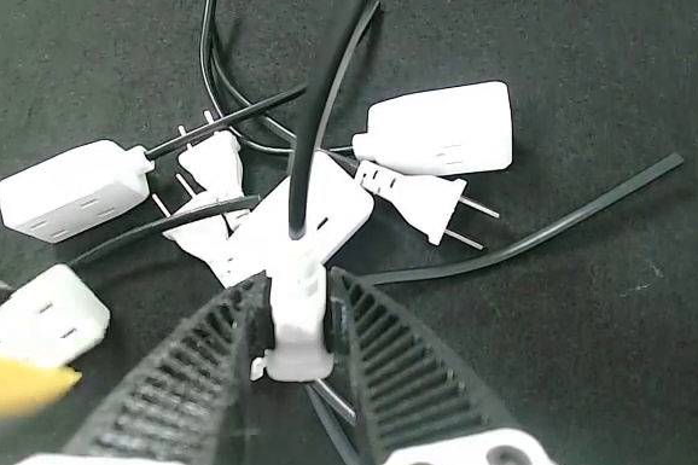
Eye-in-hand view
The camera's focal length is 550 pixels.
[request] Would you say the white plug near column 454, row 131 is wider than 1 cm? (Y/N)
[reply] Y.
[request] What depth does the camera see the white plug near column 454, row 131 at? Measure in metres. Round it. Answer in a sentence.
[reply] Seen from the camera, the white plug near column 454, row 131 lies at a depth of 0.19 m.
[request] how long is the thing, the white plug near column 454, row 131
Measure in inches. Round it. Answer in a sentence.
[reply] The physical length of the white plug near column 454, row 131 comes to roughly 2 in.
